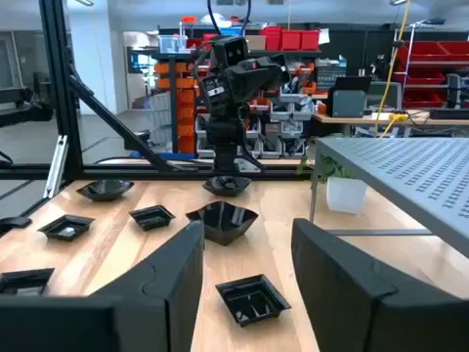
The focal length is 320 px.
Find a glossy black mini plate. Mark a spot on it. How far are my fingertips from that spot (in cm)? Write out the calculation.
Where the fingertips would meet: at (245, 231), depth ≈ 10.9 cm
Glossy black mini plate: at (152, 216), depth ≈ 54.3 cm
Ahead = object depth - fingertip depth = 54.3 - 10.9 = 43.4 cm
Right of the fingertips ≈ -11.6 cm
Down from the fingertips ≈ 4.8 cm
Total distance = √(ahead² + right² + down²) = √(43.4² + (-11.6)² + 4.8²) = 45.2 cm
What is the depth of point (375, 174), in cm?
30.1
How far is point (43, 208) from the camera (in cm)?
59.6
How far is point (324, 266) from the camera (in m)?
0.08
